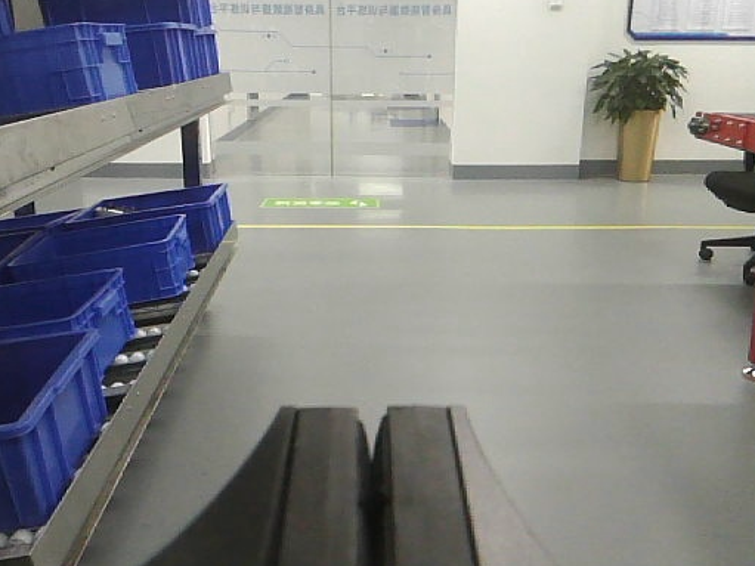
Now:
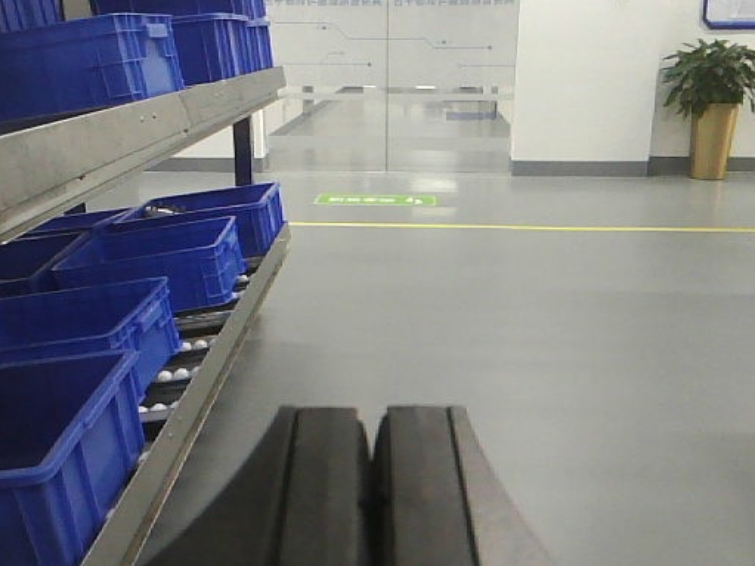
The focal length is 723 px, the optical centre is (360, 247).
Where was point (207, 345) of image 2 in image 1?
[160, 332]
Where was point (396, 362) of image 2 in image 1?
[341, 351]
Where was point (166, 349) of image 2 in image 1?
[122, 335]
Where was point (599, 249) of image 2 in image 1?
[531, 245]
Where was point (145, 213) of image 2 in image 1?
[96, 213]
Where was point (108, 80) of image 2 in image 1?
[69, 84]
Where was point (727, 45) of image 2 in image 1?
[650, 55]
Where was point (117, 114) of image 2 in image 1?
[81, 113]
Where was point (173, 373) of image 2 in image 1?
[129, 356]
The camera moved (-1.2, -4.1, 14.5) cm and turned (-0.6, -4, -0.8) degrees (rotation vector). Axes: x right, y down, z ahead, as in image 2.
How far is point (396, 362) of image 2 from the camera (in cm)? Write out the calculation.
In image 1: (341, 351)
Lens distortion: small
Without the rotation = (341, 351) rotated by (0.6, 4, 0.8) degrees = (390, 343)
Parallax in y = 343 - 362 = -19 px
Pixels from centre = 343 - 247 = 96 px
Depth = (focal length · move down - pixels from centre · move ahead) / parallax = (723 · (-4.1) - 96 · 14.5) / (-19) = (-2964.3 - 1392) / (-19) = -4356.3 / (-19) = 229.3 cm
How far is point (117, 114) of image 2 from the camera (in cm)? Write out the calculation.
In image 1: (81, 113)
Lens distortion: small
Without the rotation = (81, 113) rotated by (0.6, 4, 0.8) degrees = (139, 105)
Parallax in x = 139 - 117 = 22 px
Pixels from centre = 139 - 360 = -221 px
Depth = (focal length · move right - pixels from centre · move ahead) / parallax = (723 · (-1.2) - (-221) · 14.5) / 22 = (-867.6 - (-3204.5)) / 22 = 2336.9 / 22 = 106.2 cm
